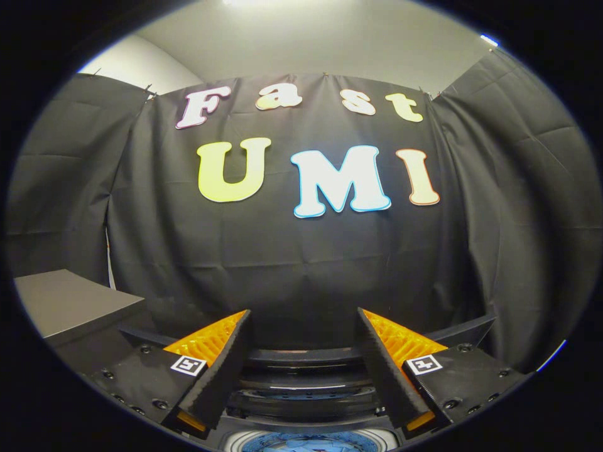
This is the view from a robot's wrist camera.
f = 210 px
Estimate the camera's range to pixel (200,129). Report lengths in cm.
83.5 centimetres.
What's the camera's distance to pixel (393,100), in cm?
84.0 centimetres.
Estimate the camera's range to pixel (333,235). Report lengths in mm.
754 millimetres.
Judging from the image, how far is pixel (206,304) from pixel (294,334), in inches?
15.2 inches.
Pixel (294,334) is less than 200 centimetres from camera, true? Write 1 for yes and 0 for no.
1
